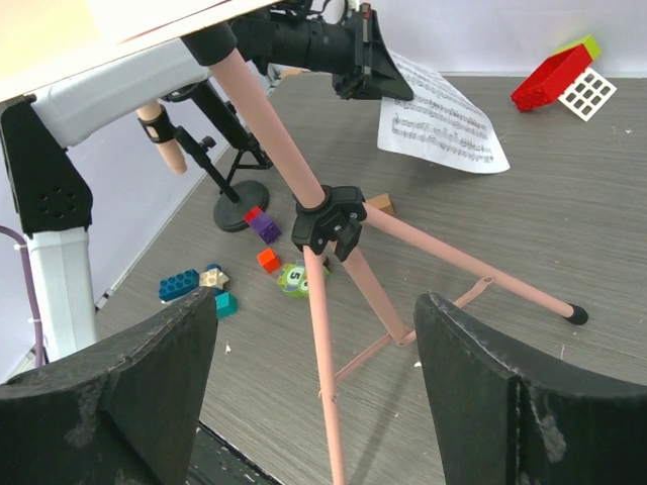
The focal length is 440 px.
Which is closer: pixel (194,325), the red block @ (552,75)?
pixel (194,325)

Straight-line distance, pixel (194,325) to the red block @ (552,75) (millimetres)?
664

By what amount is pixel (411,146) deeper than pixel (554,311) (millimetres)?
138

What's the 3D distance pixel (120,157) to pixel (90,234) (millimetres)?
162

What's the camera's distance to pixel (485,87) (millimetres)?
736

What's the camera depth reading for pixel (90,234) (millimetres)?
845

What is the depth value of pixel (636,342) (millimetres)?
437

